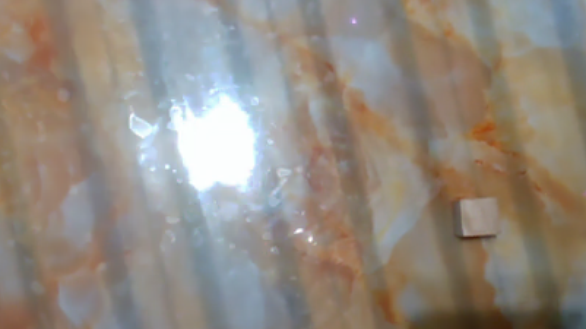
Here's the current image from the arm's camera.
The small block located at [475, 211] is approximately 2 centimeters in width.
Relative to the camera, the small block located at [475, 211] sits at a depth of 35 centimeters.
